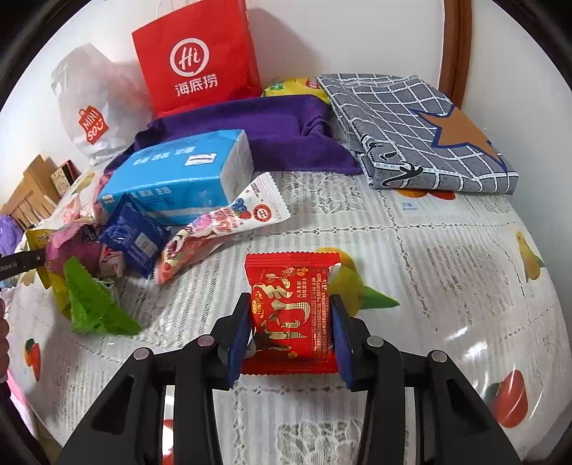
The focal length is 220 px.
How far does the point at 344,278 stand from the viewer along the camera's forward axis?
152mm

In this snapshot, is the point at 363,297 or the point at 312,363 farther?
the point at 363,297

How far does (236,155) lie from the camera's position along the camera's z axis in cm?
17.8

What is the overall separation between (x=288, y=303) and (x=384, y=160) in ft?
0.522

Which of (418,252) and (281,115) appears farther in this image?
(281,115)

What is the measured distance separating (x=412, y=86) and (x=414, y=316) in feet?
1.408

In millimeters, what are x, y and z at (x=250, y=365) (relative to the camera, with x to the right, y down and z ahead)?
(-19, 59, 94)

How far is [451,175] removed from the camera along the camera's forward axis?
183mm

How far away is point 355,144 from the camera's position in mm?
235

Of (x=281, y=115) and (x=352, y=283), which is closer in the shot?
(x=352, y=283)

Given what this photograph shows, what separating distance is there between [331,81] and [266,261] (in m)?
0.361

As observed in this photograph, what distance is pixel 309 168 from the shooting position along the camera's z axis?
0.232m

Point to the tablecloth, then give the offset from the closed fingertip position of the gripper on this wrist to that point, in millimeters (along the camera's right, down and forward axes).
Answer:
(447, 268), offset (127, -16, 17)

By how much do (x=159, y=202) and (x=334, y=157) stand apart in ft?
0.594

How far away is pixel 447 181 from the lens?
18.4 cm

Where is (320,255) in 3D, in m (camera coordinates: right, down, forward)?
(0.016, 0.007, 0.121)

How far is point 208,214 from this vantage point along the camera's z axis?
161mm

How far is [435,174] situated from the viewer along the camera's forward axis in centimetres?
18.2
